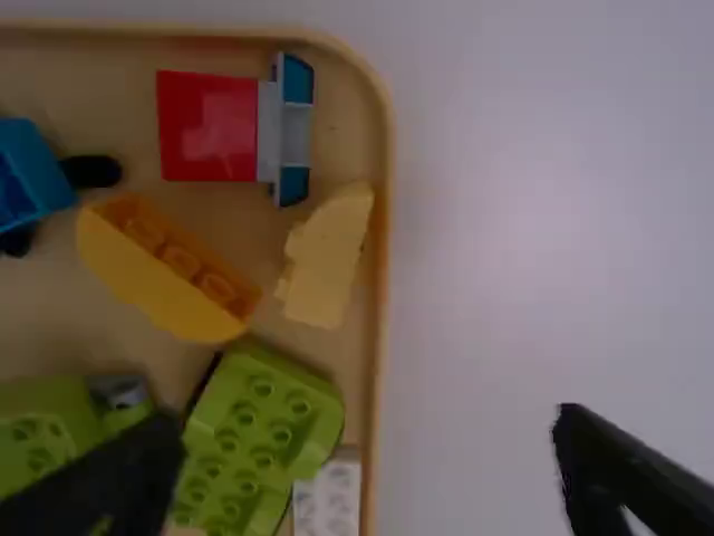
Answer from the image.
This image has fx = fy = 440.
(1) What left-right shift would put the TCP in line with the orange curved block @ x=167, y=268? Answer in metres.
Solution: 0.064 m left, more or less.
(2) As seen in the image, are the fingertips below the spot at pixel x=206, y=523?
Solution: No.
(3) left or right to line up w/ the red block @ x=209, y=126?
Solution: Should be left.
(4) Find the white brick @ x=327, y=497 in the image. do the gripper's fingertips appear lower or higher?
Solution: The gripper's fingertips are higher in the image.
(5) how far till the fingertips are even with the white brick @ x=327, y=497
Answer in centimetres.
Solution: Approximately 6.3 cm.
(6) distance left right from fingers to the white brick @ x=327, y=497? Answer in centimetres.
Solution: It comes to 1.9 cm left.
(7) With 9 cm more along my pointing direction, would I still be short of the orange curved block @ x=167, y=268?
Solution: no
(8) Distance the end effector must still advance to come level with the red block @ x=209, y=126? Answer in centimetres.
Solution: 6.4 cm forward.
